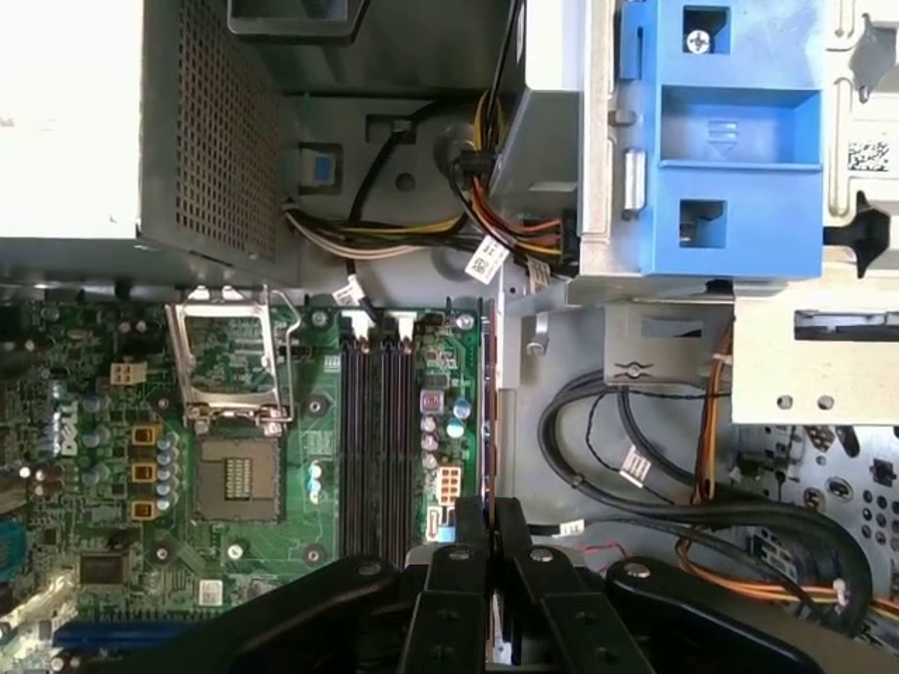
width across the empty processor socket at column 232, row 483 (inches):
1.6
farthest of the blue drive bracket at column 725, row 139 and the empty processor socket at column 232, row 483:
empty processor socket
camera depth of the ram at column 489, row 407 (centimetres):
26.7
